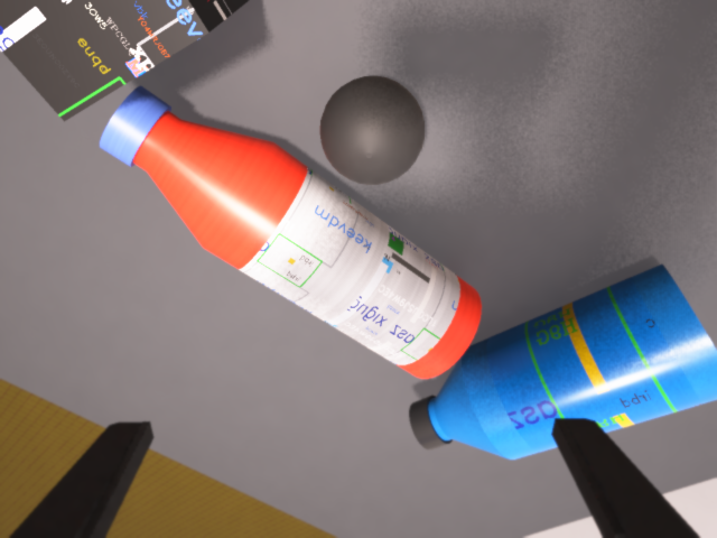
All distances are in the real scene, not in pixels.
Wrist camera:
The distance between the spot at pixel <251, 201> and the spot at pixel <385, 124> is 6 centimeters.
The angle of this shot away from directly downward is 39 degrees.
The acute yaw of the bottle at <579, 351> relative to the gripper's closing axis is 39 degrees.
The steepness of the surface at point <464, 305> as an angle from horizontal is 70 degrees.
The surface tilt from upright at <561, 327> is 1 degree.
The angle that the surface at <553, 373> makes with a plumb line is 35 degrees.
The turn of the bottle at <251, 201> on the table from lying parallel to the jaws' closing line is 38 degrees.
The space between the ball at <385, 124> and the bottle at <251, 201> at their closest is 1 centimeter.
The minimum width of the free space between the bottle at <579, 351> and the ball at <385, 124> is 11 centimeters.
